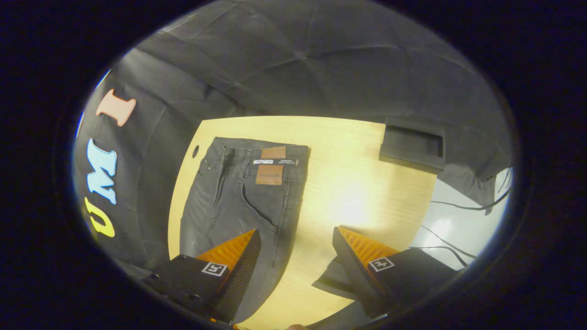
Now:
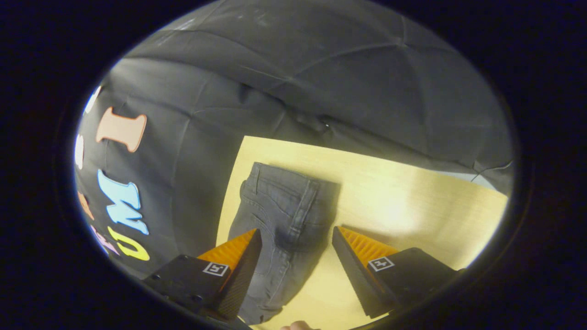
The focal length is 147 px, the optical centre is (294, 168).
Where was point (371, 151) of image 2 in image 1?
hidden
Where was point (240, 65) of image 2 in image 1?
[208, 71]
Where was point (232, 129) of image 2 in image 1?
[195, 117]
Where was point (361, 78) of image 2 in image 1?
[278, 82]
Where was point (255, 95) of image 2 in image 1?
[215, 94]
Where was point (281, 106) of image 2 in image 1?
[233, 103]
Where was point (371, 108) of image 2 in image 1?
[290, 104]
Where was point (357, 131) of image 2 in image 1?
hidden
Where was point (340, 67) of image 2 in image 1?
[265, 75]
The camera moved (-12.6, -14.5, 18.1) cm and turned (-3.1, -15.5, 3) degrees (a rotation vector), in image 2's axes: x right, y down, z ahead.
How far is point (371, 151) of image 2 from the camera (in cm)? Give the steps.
In image 1: hidden, so can't triangulate
Depth ≈ 63.3 cm
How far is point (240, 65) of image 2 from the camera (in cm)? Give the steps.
In image 1: (208, 71)
Lens distortion: too large to triangulate
Depth ≈ 35.1 cm
